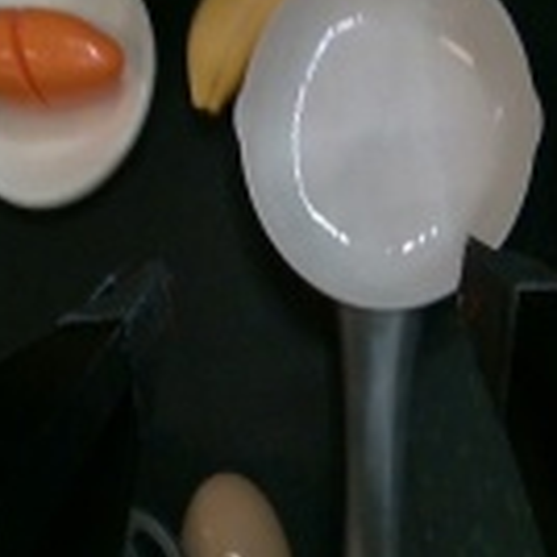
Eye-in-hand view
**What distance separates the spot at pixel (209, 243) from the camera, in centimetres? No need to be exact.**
about 29 cm

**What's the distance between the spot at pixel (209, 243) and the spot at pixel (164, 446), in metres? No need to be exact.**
about 0.07 m

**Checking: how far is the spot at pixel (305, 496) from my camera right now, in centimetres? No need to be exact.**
about 26 cm

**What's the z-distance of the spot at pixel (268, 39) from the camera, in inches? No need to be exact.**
about 11 in

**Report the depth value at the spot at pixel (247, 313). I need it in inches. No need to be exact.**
about 11 in

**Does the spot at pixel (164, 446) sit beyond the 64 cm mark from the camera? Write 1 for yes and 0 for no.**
0

